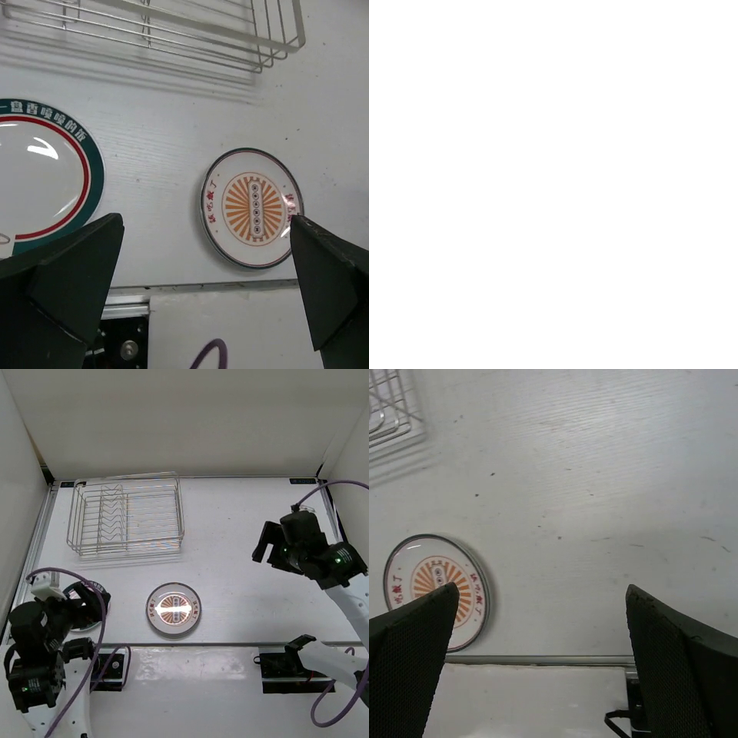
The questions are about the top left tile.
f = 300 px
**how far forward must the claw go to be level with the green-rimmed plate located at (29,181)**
Looks like 13.7cm.

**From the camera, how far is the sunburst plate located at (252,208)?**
I'd estimate 46.6cm.

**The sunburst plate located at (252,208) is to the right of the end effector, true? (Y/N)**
Y

